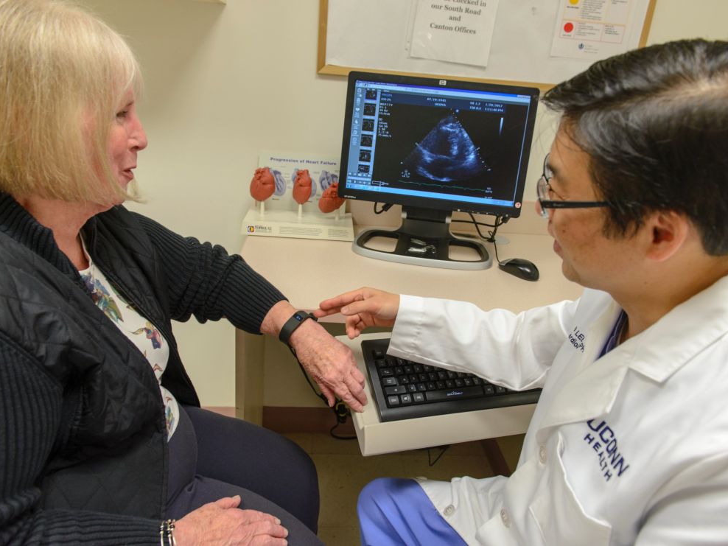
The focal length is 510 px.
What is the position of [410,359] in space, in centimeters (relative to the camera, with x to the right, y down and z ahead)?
(10, 18, 106)

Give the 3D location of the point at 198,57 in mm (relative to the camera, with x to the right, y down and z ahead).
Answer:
(-486, -633, 1516)

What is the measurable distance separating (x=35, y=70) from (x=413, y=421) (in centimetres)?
81

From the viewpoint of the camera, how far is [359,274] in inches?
55.1

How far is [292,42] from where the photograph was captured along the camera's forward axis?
151 cm

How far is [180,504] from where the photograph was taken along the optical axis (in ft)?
3.14

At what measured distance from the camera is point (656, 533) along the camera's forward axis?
610 mm

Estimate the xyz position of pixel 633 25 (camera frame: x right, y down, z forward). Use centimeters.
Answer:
(82, -76, 156)

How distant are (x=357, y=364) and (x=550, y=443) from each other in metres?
0.42

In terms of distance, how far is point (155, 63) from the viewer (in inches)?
59.3

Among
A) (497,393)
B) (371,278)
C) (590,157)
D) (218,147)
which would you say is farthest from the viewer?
(218,147)

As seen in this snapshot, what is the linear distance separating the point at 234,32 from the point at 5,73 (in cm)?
91

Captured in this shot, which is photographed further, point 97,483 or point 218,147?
point 218,147

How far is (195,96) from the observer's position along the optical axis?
1558 millimetres

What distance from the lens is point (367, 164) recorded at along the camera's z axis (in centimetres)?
152

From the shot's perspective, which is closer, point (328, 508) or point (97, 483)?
point (97, 483)

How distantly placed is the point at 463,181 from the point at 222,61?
0.80 metres

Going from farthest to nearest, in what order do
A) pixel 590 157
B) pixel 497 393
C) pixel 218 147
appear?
1. pixel 218 147
2. pixel 497 393
3. pixel 590 157

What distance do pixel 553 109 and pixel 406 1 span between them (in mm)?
977

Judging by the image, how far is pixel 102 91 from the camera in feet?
2.60

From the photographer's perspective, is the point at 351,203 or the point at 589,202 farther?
the point at 351,203

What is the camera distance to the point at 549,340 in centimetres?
104

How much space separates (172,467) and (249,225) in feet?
2.56
